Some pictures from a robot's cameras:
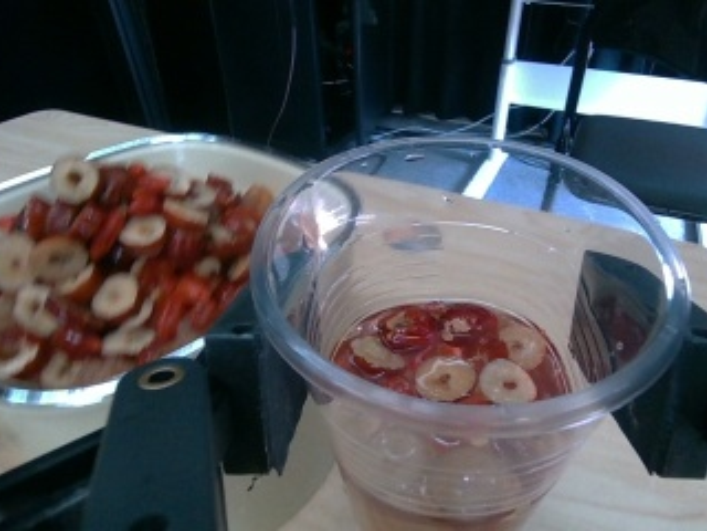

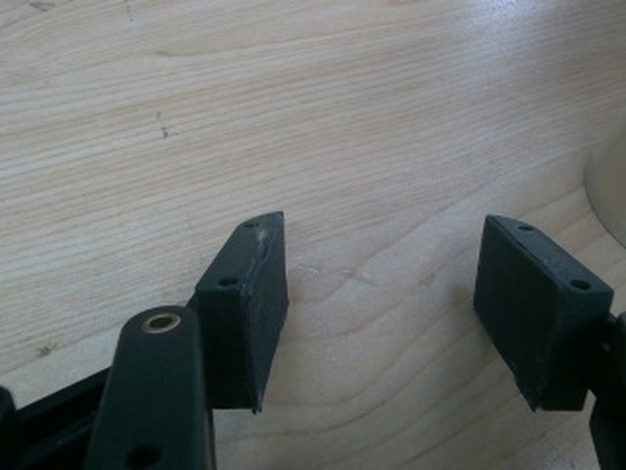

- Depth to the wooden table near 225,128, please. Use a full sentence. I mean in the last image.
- In camera coordinates, the wooden table near 225,128 has a depth of 0.14 meters.
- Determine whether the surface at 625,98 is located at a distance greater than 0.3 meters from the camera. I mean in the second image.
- Nope.
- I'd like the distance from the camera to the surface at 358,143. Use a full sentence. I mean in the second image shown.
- Seen from the camera, the surface at 358,143 lies at a depth of 0.13 meters.
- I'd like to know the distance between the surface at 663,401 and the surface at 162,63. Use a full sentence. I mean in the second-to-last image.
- Taking depth into account, the surface at 663,401 and the surface at 162,63 are 1.63 meters apart.
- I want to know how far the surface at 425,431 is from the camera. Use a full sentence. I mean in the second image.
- The camera sees the surface at 425,431 at a depth of 0.09 meters.
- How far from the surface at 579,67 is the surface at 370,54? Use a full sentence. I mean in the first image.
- As the crow flies, the surface at 370,54 to the surface at 579,67 is 0.94 meters.
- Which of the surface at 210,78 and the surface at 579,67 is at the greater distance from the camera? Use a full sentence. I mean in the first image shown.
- Between the surface at 579,67 and the surface at 210,78, the one that lies farther from the camera is the surface at 210,78.
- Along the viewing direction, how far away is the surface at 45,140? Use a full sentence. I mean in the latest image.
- The surface at 45,140 is at a depth of 0.14 meters.
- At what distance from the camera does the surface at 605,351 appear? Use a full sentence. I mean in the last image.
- The z-distance from the camera to the surface at 605,351 is 0.06 meters.
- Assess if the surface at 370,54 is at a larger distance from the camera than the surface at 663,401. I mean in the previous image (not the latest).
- Yep.
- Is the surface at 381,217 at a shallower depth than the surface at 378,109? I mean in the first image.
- Yep.
